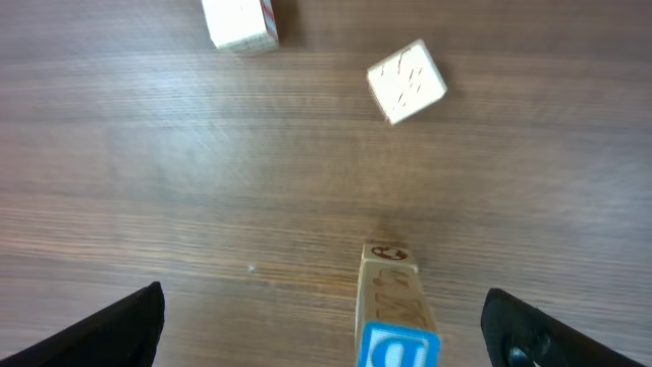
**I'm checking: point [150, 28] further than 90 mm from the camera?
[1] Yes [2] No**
[1]

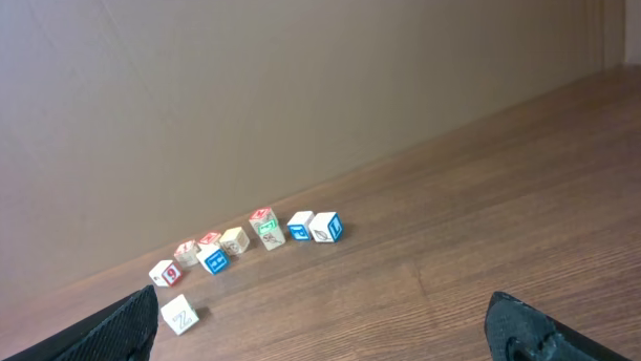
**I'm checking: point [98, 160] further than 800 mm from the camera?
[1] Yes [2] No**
[2]

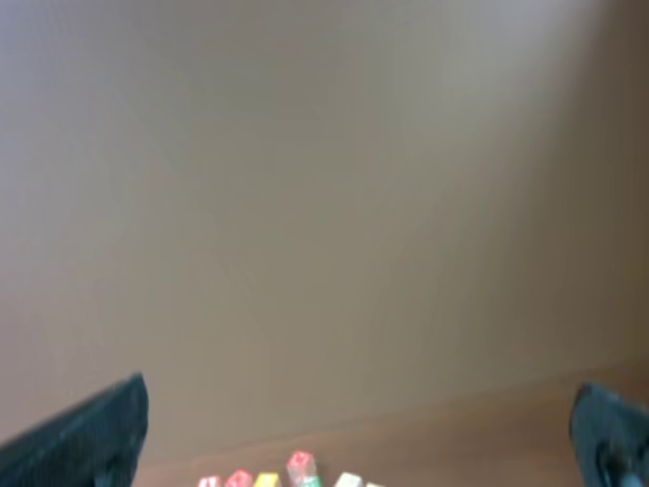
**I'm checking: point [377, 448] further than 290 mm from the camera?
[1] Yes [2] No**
[1]

